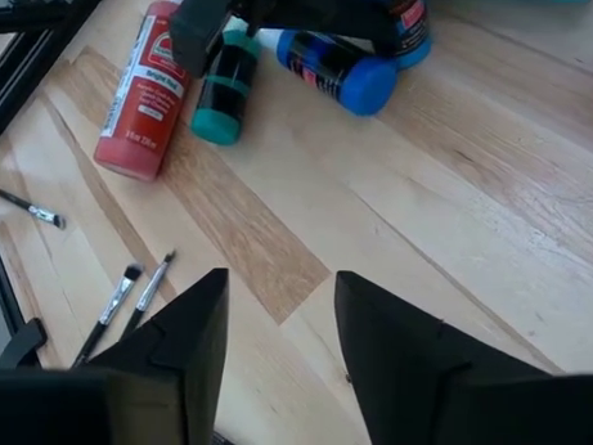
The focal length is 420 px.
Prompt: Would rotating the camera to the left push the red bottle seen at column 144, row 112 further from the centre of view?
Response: no

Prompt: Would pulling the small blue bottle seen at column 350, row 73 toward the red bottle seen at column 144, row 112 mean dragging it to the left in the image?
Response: yes

